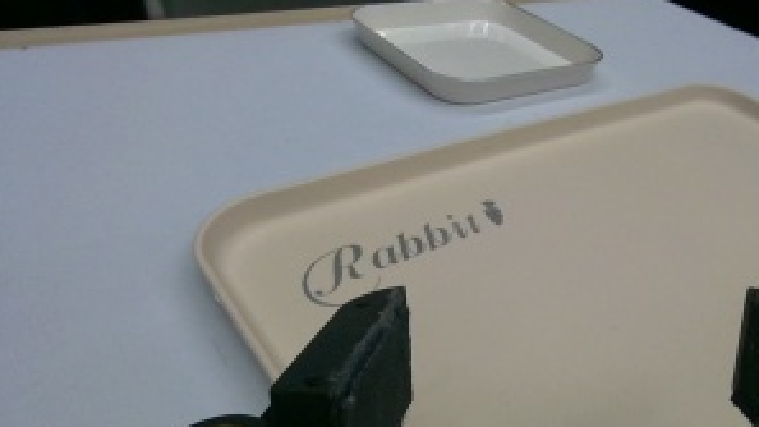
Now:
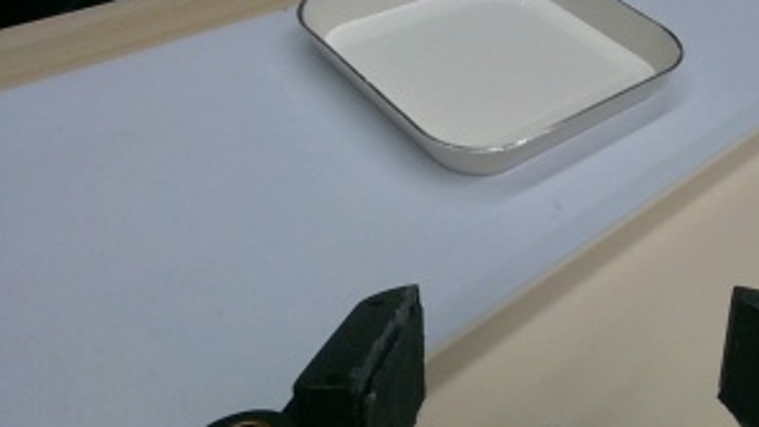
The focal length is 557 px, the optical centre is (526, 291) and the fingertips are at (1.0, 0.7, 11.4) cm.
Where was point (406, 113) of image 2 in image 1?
[415, 60]
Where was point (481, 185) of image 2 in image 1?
[462, 109]
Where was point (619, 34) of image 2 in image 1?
[558, 49]
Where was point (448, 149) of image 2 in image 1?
[442, 79]
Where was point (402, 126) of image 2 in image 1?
[412, 73]
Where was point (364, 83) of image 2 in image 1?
[390, 48]
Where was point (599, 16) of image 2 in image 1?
[547, 35]
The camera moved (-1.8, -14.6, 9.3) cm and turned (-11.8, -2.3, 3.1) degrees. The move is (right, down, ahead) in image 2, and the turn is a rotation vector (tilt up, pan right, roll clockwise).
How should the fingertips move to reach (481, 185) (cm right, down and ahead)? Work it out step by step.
Same point in image 1: (462, 109)
Lens distortion: small
Without the rotation = (462, 109) rotated by (11.8, 2.3, -3.1) degrees = (466, -24)
Disparity in y = -24 - 185 = -209 px
Pixels from centre = -24 - 291 = -315 px
Depth = (focal length * move down - pixels from centre * move ahead) / disparity = (557 * (-14.6) - (-315) * 9.3) / (-209) = (-8132.2 - (-2929.5)) / (-209) = -5202.7 / (-209) = 24.9 cm
Right of the camera = (x - centre x) * depth / focal length = (481 - 526) * 24.9 / 557 = -2.0 cm
Down from the camera = (y - centre y) * depth / focal length = (185 - 291) * 24.9 / 557 = -4.7 cm
From the fingertips = (right, down, depth) - fingertips = (-2.0, -4.7, 24.9) - (1.0, 0.7, 11.4) = (-3.0, -5.4, 13.5) cm
Between the fingers? no
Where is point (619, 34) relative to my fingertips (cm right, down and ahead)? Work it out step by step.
Same point in image 1: (558, 49)
Lens distortion: small
Without the rotation = (558, 49) rotated by (11.8, 2.3, -3.1) degrees = (568, -106)
Disparity in y = -106 - 34 = -140 px
Pixels from centre = -106 - 291 = -397 px
Depth = (focal length * move down - pixels from centre * move ahead) / disparity = (557 * (-14.6) - (-397) * 9.3) / (-140) = (-8132.2 - (-3692.1)) / (-140) = -4440.1 / (-140) = 31.7 cm
Right of the camera ≈ 5.3 cm
Down from the camera ≈ -14.8 cm
From the fingertips = (right, down, depth) - fingertips = (5.3, -14.8, 31.7) - (1.0, 0.7, 11.4) = (4.3, -15.5, 20.3) cm
Between the fingers? no
